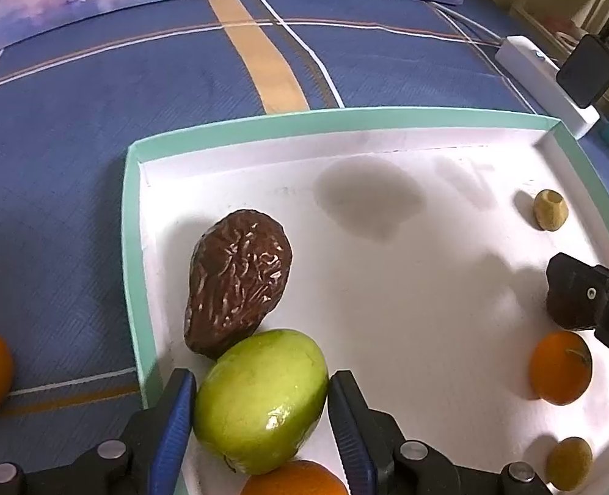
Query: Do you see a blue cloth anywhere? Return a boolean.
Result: True
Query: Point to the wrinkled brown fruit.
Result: (x=237, y=280)
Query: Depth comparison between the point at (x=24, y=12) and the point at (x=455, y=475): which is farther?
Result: point at (x=24, y=12)
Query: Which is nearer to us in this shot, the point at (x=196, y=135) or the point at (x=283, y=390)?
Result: point at (x=283, y=390)
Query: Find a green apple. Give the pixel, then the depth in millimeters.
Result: (x=261, y=399), 95 mm
